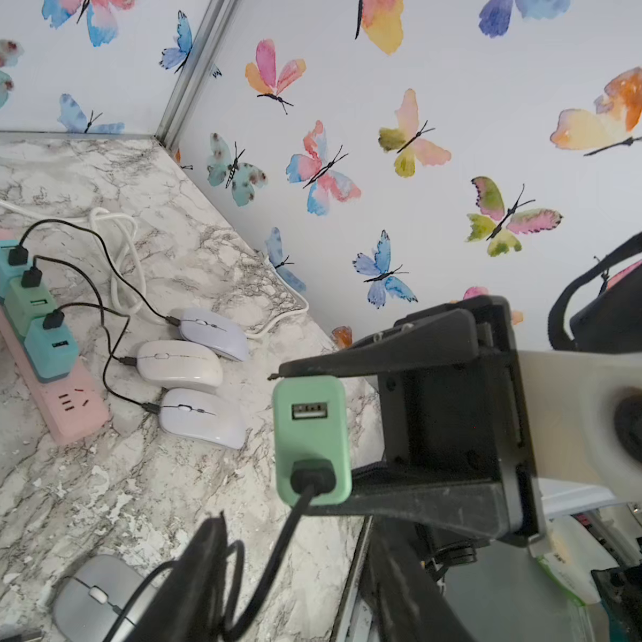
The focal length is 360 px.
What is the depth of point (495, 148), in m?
0.560
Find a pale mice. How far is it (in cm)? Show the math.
Location: (180, 362)
Edges: (135, 361), (223, 369)
Size in pixels = sqrt((223 - 135)**2 + (369 - 361)**2) = 88 px
True size ~ 10.7 cm
Distance from the camera = focal length * true size / size in pixels = 360 * 10.7 / 88 = 43.8 cm
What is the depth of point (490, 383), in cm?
14.3
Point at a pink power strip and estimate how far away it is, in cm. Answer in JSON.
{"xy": [70, 407], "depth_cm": 33.4}
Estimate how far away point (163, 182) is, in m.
0.662
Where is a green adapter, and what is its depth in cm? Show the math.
Location: (308, 438)
Edges: (274, 443), (349, 439)
Size in pixels = sqrt((349 - 274)**2 + (443 - 439)**2) = 75 px
True size ~ 2.4 cm
Distance from the camera = focal length * true size / size in pixels = 360 * 2.4 / 75 = 11.5 cm
